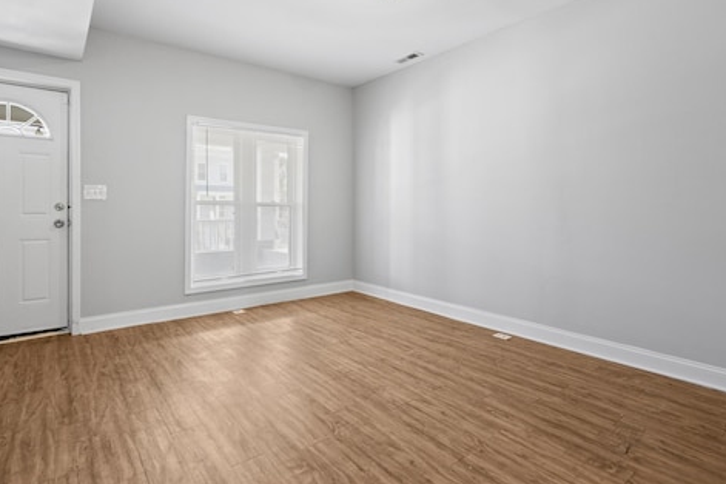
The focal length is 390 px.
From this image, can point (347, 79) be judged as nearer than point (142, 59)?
No

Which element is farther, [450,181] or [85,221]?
[450,181]

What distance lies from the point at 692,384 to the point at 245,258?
164 inches

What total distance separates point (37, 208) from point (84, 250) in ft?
1.79

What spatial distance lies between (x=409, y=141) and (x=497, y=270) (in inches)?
72.7

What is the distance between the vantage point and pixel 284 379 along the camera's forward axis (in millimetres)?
2760

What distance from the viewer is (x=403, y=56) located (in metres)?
4.40

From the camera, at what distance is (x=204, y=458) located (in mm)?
1871

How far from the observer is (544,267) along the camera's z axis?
379cm

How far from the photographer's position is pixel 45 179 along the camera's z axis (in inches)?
127

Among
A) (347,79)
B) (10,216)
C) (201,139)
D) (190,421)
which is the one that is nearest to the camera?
(190,421)

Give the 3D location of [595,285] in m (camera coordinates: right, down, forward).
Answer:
(1.87, 0.33, 3.50)

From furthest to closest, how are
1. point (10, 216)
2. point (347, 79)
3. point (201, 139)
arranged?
point (347, 79)
point (201, 139)
point (10, 216)

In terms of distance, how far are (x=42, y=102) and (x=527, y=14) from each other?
4554mm

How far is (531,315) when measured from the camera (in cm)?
391

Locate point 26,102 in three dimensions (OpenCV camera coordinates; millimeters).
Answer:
(-3072, -1273, 3076)

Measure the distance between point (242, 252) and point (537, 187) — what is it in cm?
331

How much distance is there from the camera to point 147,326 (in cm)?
377

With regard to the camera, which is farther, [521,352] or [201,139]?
[201,139]

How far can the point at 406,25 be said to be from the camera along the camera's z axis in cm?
364

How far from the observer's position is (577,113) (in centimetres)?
347

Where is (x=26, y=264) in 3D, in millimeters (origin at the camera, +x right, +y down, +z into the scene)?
(-3068, 203, 3195)

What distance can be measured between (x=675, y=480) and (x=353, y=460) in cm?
142
